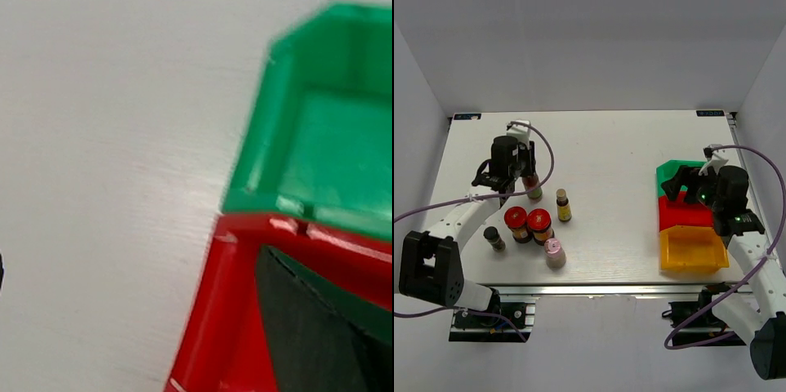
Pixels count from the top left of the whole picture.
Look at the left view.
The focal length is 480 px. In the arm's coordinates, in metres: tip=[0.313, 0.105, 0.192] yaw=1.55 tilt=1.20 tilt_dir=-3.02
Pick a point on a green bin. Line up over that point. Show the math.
Green bin: at (388, 147)
Spot straight below the gripper: (216, 295)
Error right in the picture ≈ 0.107 m
Error up in the picture ≈ 0.094 m
Picture right, in the arm's axes = (cos(yaw), sin(yaw)) = (cos(1.55), sin(1.55)) = (0.021, 1.000)
Picture up, in the arm's axes = (-sin(yaw), cos(yaw)) = (-1.000, 0.021)
Move = error right · picture right + error up · picture up = 0.107 · (0.021, 1.000) + 0.094 · (-1.000, 0.021) = (-0.092, 0.109) m
Target = tip + move = (0.313, 0.105) + (-0.092, 0.109) = (0.221, 0.214) m
Distance to move = √((-0.092)² + 0.109²) = 0.143 m
Lined up to begin with (within 0.02 m)? 0.143 ≥ 0.02, so no
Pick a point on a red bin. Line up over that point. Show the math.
Red bin: at (245, 388)
Spot straight below the gripper: (216, 295)
Error right in the picture ≈ 0.008 m
Error up in the picture ≈ -0.054 m
Picture right, in the arm's axes = (cos(yaw), sin(yaw)) = (cos(1.55), sin(1.55)) = (0.021, 1.000)
Picture up, in the arm's axes = (-sin(yaw), cos(yaw)) = (-1.000, 0.021)
Move = error right · picture right + error up · picture up = 0.008 · (0.021, 1.000) + (-0.054) · (-1.000, 0.021) = (0.054, 0.007) m
Target = tip + move = (0.313, 0.105) + (0.054, 0.007) = (0.367, 0.112) m
Distance to move = √(0.054² + 0.007²) = 0.054 m
Lined up to begin with (within 0.02 m)? 0.054 ≥ 0.02, so no
